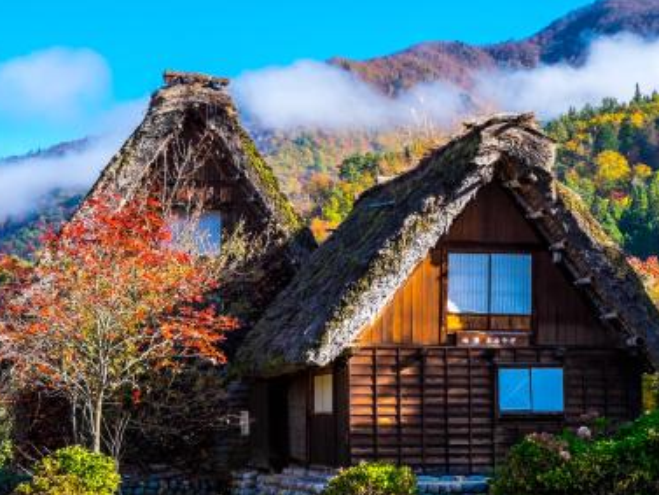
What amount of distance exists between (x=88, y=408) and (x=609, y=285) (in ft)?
31.8

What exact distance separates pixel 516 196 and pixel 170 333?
270 inches

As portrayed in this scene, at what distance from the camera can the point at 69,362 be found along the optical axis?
2049 centimetres

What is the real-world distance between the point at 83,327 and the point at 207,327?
12.7 feet

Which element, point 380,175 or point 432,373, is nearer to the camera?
point 432,373

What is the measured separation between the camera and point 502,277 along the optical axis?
21.7 m

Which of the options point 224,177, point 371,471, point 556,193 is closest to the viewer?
point 371,471

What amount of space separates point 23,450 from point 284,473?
570 cm

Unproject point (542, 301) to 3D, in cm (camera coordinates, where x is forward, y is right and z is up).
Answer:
(2179, 389, -99)

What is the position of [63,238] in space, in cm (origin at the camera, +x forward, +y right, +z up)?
(2130, -482, 16)

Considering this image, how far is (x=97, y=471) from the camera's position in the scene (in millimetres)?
17077

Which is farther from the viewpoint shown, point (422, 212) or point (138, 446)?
point (138, 446)

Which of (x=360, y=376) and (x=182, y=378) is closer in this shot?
(x=360, y=376)

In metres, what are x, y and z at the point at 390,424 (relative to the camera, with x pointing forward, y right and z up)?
(20.56, 1.06, -3.06)

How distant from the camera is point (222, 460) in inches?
984

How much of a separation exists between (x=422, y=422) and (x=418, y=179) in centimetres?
470

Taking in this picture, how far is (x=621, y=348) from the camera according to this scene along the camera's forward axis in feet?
71.6

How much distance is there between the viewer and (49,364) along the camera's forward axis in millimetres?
20682

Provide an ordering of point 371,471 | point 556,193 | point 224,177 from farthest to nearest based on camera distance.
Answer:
point 224,177
point 556,193
point 371,471

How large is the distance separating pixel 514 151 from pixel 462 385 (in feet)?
13.9

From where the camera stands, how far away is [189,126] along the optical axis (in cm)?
2748

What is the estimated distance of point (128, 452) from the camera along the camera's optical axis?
24.2 m

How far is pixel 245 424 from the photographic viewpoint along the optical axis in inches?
978
